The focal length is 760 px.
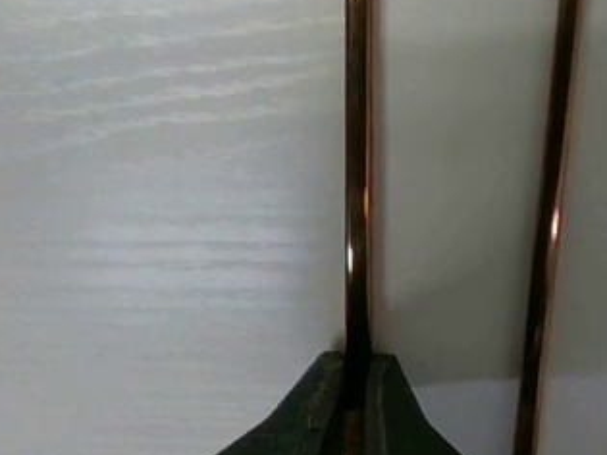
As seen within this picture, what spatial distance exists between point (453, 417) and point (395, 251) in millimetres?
39

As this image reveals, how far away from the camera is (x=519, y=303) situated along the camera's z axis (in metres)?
0.14

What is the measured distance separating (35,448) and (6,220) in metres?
0.06

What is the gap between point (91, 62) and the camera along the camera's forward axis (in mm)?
132

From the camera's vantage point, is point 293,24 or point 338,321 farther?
point 338,321

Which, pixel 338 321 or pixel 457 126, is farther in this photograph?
pixel 338 321

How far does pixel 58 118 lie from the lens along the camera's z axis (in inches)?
5.39

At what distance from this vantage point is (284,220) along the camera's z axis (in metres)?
0.14

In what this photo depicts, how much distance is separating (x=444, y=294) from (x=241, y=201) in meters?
0.04

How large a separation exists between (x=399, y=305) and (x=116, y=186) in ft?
0.18

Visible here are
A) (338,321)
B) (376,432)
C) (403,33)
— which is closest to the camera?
(376,432)

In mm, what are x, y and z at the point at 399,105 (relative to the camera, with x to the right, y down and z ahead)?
(16, -20, 125)

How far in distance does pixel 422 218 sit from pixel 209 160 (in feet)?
0.13

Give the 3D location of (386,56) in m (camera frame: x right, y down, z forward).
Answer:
(0.013, -0.027, 0.122)

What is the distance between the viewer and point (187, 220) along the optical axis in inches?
5.55

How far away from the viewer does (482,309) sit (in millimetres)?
138

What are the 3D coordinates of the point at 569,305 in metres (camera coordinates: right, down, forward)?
(0.049, 0.014, 0.134)

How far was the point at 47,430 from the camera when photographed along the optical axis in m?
0.17

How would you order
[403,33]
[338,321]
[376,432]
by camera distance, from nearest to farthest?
[376,432]
[403,33]
[338,321]

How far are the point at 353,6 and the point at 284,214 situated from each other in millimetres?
38

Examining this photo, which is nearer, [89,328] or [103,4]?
[103,4]

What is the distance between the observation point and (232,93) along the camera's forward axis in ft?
0.42

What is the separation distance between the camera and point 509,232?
5.13 inches
